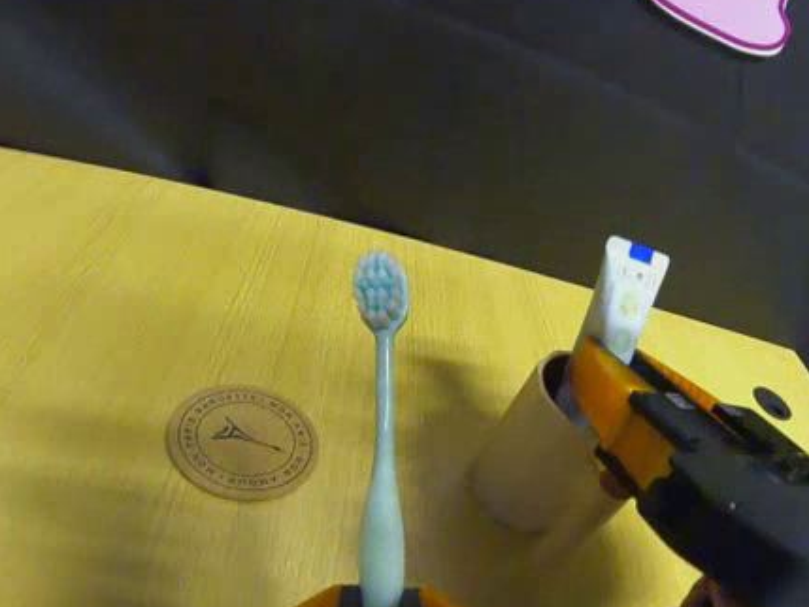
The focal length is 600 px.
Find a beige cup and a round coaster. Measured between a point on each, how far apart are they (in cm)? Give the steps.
Beige cup: at (544, 496), depth: about 32.7 cm
Round coaster: at (242, 436), depth: about 35.3 cm
Difference in the image plane: about 18.1 cm
Depth difference = 35.3 - 32.7 = 2.6 cm
Total distance = sqrt(difference in the image plane^2 + depth difference^2) = sqrt(18.1^2 + 2.6^2) = 18.3 cm
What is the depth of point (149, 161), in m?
0.559
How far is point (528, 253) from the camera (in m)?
0.610
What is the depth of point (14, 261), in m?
0.412
